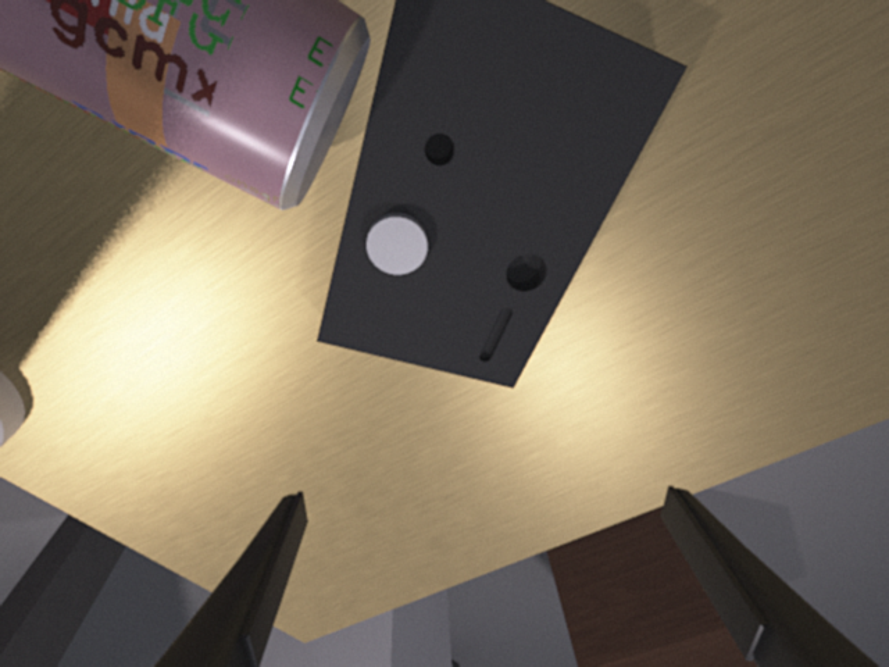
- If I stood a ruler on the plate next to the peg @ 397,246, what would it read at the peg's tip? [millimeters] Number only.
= 6
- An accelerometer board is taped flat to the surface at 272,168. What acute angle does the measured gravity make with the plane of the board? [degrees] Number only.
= 67
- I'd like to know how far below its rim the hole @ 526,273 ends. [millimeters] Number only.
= 11
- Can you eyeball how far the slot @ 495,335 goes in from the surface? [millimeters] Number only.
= 4
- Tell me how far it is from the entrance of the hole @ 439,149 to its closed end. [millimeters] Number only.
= 16
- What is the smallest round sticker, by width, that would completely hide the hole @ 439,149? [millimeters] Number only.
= 13
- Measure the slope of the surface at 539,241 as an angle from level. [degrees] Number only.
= 0
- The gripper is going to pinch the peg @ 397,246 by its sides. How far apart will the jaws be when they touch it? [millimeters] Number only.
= 27
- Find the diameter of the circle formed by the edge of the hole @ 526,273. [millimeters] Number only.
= 21
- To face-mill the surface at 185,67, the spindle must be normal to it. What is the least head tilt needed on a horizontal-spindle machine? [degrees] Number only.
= 90
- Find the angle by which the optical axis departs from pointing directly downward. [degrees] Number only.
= 33
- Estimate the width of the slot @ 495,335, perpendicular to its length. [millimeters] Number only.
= 7
